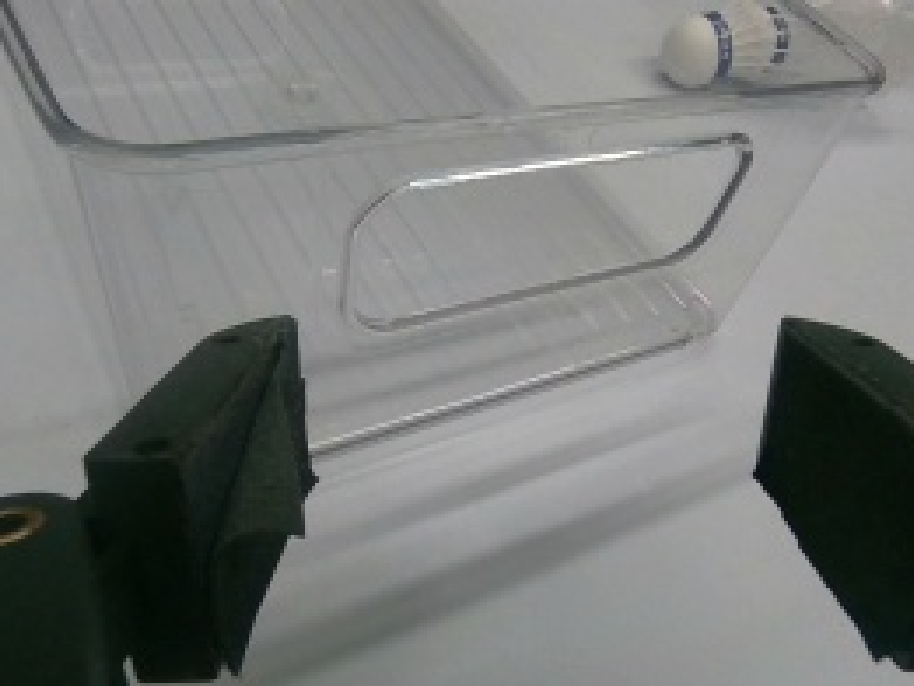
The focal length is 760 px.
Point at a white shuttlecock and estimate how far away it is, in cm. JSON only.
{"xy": [730, 43], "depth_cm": 29.1}
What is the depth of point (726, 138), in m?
0.145
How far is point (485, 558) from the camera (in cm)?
15.9
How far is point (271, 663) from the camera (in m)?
0.136
